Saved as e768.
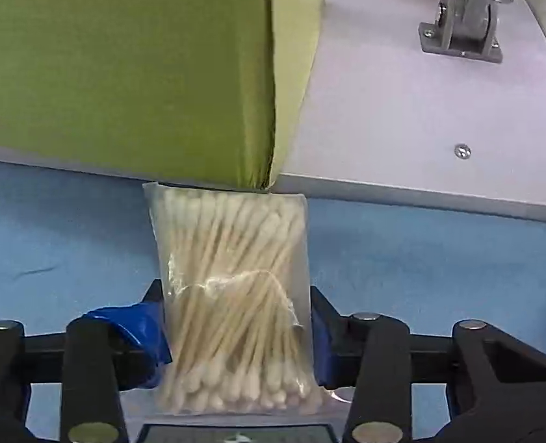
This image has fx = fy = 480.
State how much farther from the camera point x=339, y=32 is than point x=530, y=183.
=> 60 mm.
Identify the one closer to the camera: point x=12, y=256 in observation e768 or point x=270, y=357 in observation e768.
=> Point x=270, y=357 in observation e768.
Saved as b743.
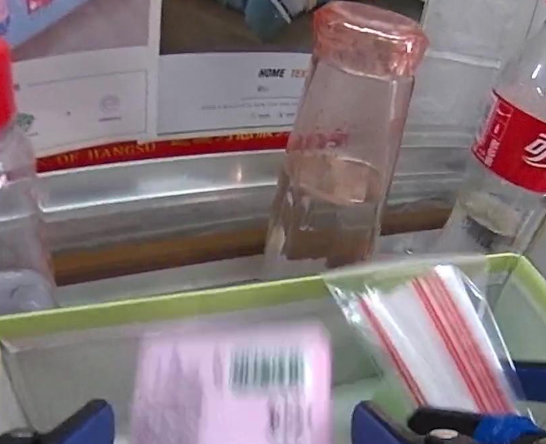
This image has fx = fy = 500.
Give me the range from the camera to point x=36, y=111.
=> 254 mm.
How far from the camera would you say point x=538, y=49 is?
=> 243 mm.
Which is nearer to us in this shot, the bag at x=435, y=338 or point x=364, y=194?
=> The bag at x=435, y=338.
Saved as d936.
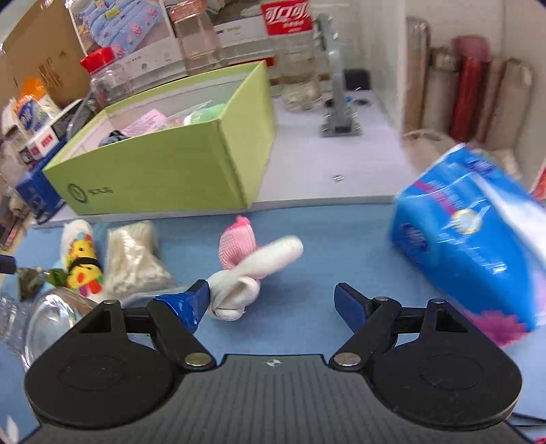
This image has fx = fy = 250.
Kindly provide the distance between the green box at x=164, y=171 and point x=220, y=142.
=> 63 mm.
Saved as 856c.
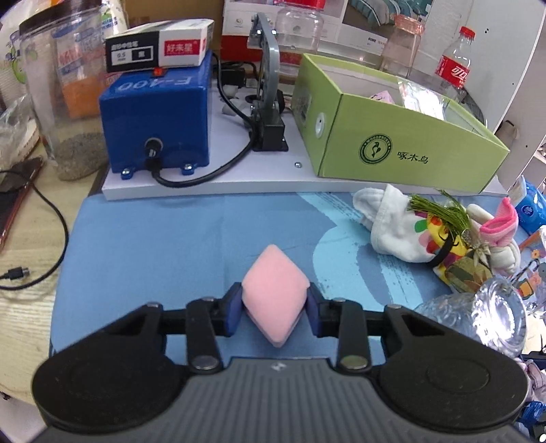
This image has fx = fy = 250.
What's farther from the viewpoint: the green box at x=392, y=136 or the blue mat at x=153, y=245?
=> The green box.
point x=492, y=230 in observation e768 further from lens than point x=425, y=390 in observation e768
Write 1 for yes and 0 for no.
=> 1
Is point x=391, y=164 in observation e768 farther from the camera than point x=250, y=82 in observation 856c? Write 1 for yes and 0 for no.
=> 0
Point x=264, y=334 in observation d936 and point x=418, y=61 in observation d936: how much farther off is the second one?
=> 146 mm.
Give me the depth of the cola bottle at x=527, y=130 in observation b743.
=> 253 mm.
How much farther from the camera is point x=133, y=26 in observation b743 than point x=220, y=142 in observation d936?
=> 89 mm.
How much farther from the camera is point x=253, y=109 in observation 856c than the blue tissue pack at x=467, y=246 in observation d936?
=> 152 mm.
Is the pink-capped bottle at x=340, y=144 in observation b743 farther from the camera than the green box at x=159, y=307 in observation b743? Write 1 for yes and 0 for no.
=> 1
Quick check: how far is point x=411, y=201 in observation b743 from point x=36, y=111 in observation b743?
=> 249 mm.
